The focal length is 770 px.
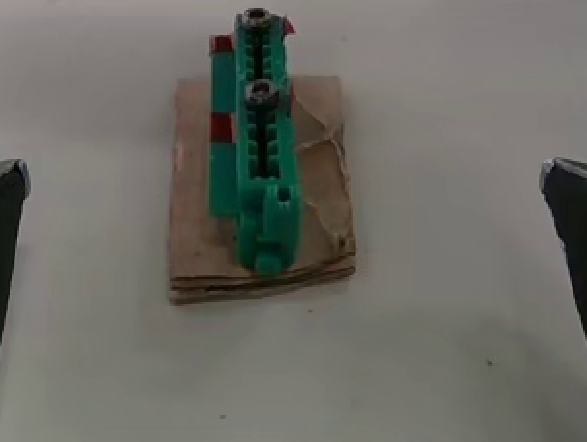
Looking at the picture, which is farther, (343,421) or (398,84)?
(398,84)

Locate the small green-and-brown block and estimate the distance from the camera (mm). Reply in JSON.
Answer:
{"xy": [260, 171], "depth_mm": 110}

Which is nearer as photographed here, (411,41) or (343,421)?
(343,421)

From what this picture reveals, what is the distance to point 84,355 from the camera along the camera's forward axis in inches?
4.05

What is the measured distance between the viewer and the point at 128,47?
0.153m

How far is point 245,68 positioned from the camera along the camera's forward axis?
0.396 feet

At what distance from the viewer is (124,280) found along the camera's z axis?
11.2cm

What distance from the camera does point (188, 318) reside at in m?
0.108

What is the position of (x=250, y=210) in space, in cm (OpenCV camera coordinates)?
(-0.6, -0.2, 10.5)

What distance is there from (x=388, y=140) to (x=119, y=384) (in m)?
0.063

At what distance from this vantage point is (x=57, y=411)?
97 mm

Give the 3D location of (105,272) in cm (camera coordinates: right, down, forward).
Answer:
(-2.8, 0.7, 11.3)

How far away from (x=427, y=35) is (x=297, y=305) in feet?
0.243

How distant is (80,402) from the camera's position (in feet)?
0.322

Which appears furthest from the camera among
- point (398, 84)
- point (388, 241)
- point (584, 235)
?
point (398, 84)

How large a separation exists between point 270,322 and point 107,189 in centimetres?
3.7

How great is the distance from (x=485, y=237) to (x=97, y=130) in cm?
6.8

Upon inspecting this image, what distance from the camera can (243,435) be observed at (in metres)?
0.096
